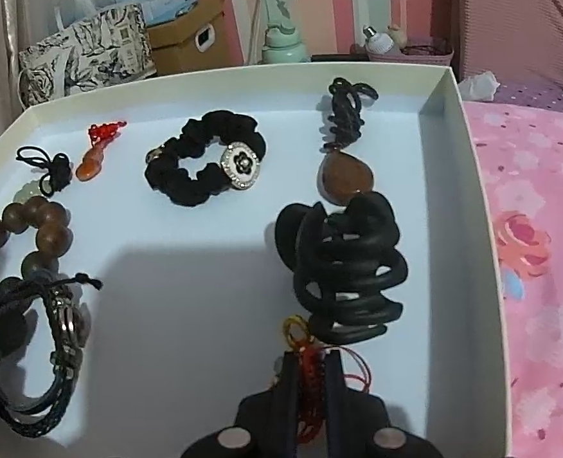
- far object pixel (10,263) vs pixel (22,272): pixel (10,263)
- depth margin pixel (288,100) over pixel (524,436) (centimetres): 14.3
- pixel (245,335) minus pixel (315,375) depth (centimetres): 2.8
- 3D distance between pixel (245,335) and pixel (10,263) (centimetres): 16.4
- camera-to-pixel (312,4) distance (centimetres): 83.8
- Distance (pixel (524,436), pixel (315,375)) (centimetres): 7.4
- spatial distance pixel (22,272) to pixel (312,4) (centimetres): 89.2
